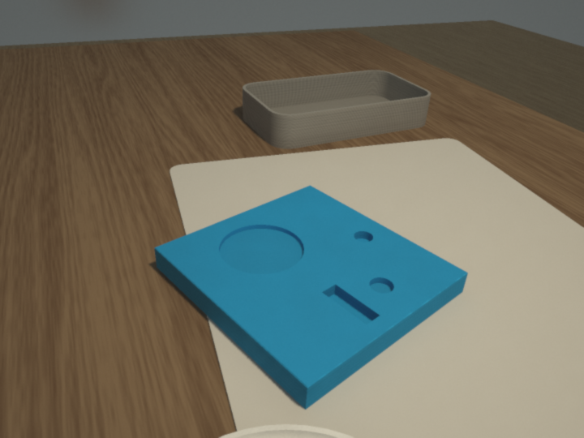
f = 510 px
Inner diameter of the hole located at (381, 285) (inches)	0.6
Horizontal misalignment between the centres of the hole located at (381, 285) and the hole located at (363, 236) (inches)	2.0
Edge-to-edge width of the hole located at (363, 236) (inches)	0.5
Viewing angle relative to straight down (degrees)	58
